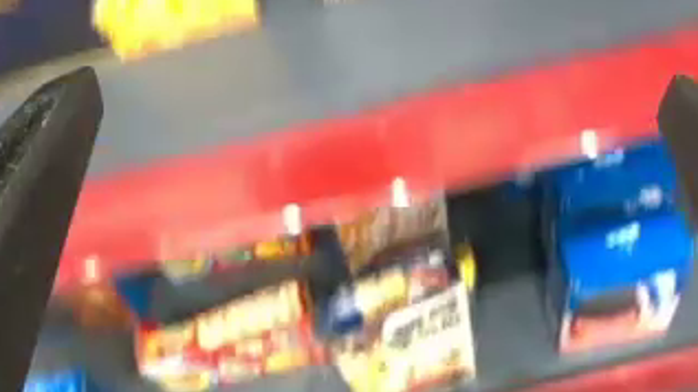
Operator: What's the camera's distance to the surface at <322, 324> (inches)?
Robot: 21.3
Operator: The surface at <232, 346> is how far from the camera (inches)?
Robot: 24.1
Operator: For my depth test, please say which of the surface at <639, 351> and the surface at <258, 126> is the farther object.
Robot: surface at <639, 351>
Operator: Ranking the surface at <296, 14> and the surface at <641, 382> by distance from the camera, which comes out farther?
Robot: surface at <641, 382>
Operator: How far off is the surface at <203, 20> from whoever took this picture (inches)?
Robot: 13.1
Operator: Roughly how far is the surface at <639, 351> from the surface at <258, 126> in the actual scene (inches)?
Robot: 18.7
